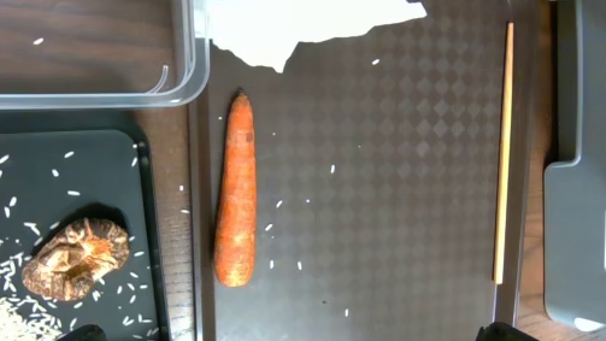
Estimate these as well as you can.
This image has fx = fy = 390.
If the black tray at column 39, row 135 must leave the photo by the nearest side, which way does it travel, right or left?
[a] right
[b] left
[b]
To look directly at the black tray at column 39, row 135, should a person sharing the camera's viewpoint turn right or left?
[a] left
[b] right
[a]
